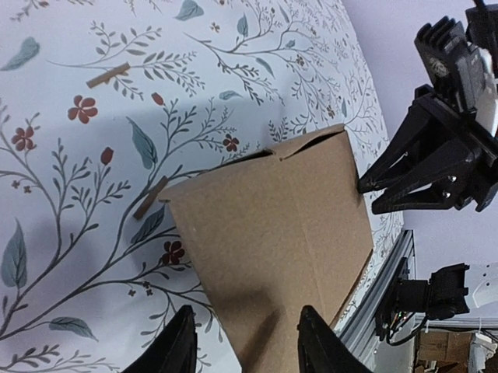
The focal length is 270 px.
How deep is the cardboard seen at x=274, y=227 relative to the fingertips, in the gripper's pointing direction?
That'd be 2.5 cm.
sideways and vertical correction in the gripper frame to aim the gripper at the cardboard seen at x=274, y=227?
The gripper should go 1.0 cm right and 2.7 cm up.
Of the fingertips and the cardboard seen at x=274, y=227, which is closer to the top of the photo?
The cardboard seen at x=274, y=227 is closer to the top edge than the fingertips.
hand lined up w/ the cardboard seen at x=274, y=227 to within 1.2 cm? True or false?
false
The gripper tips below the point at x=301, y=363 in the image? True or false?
False.
